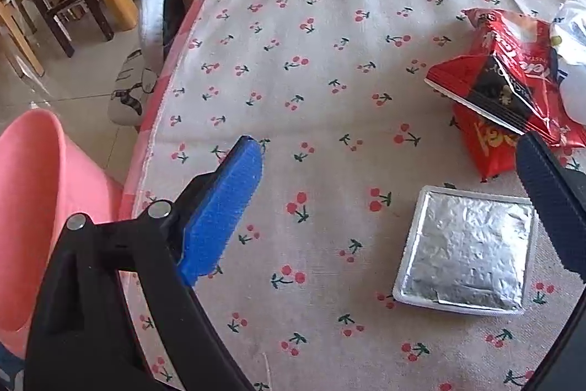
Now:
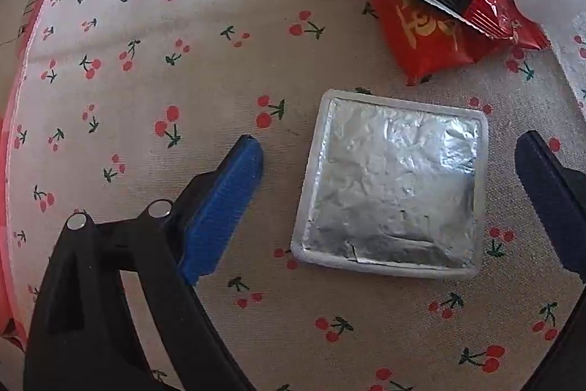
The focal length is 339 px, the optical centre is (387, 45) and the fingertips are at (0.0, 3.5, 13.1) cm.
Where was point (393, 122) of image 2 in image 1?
[470, 208]
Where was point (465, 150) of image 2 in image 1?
[521, 227]
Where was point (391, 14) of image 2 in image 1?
[470, 128]
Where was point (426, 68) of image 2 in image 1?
[495, 170]
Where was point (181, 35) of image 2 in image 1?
[305, 139]
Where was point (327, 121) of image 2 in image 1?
[424, 208]
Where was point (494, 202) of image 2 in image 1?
[541, 264]
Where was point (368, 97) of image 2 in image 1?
[453, 191]
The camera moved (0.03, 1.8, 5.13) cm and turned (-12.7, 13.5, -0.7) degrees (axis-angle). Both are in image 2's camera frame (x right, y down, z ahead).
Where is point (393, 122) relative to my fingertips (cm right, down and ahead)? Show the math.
Match in image 1: (470, 208)
Lens distortion: too large to triangulate
Depth ≈ 11.9 cm
Right of the camera = (x − centre x) × depth ÷ focal length = (393 − 387) × 11.9 ÷ 339 = 0.2 cm
Down from the camera = (y − centre y) × depth ÷ focal length = (122 − 45) × 11.9 ÷ 339 = 2.7 cm
From the fingertips = (right, down, depth) − fingertips = (0.2, 2.7, 11.9) − (0.0, 3.5, 13.1) = (0.2, -0.8, -1.2) cm
Would the fingertips close on that exact spot? yes
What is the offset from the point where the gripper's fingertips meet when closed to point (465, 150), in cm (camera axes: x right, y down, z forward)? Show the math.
Match in image 1: (521, 227)
Lens distortion: too large to triangulate
Depth ≈ 11.6 cm
Right of the camera ≈ 2.8 cm
Down from the camera ≈ 3.8 cm
From the fingertips = (right, down, depth) − fingertips = (2.8, 3.8, 11.6) − (0.0, 3.5, 13.1) = (2.8, 0.3, -1.5) cm
Would the fingertips close on that exact spot? maybe
